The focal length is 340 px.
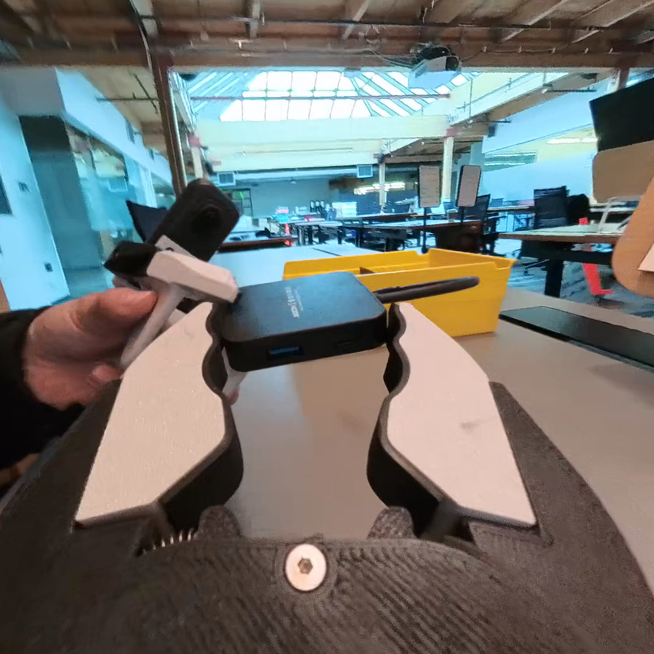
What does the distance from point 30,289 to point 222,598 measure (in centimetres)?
526.5

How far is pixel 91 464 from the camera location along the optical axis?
0.213ft

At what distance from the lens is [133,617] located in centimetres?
4.3

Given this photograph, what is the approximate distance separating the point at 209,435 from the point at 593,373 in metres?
0.426

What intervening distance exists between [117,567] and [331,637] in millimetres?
34

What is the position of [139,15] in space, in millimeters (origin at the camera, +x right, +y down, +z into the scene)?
(-2026, -3326, 3574)

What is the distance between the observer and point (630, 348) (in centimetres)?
43.2

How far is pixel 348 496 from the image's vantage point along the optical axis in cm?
22.2

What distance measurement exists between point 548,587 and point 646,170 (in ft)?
6.825

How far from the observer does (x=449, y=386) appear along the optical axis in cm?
9.0

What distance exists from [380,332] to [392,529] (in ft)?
0.252

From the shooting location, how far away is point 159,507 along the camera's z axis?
59mm

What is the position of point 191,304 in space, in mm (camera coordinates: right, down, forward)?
(-82, -13, 200)

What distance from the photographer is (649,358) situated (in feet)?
1.320

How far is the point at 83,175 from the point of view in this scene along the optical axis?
4.711 m

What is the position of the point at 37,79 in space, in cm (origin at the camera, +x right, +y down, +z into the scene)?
(-354.2, -299.8, 397.3)

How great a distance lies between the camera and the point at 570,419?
0.982ft

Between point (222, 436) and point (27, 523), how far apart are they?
0.035m
